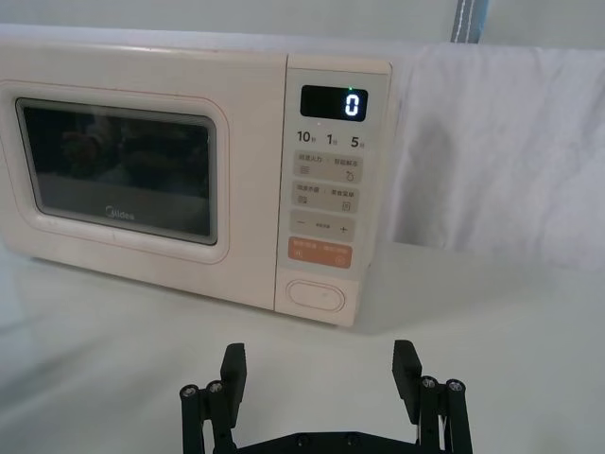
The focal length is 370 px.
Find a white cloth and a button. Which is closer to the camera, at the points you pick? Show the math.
White cloth: pixel (501, 156), depth ≈ 58.8 cm
Button: pixel (324, 297), depth ≈ 35.8 cm
Compare the depths: 35.8 < 58.8
Closer: button
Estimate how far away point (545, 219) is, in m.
0.600
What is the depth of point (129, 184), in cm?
37.6
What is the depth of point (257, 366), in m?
0.324
